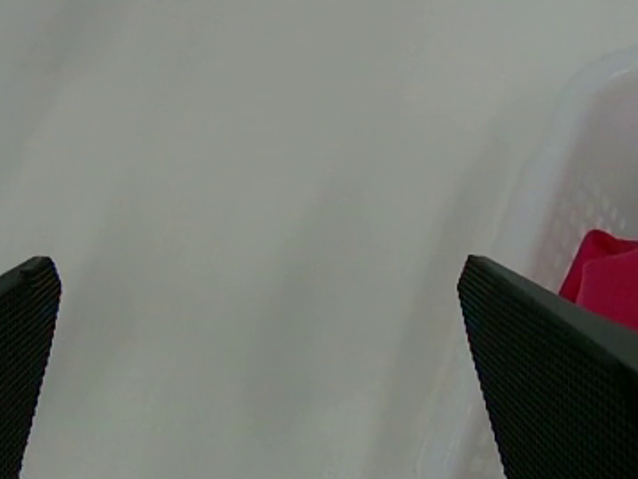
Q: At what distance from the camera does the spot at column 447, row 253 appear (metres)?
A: 0.415
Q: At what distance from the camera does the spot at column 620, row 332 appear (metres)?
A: 0.106
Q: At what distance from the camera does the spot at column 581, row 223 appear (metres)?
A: 0.324
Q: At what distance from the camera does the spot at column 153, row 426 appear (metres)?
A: 0.452
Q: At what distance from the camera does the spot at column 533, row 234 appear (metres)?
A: 0.296
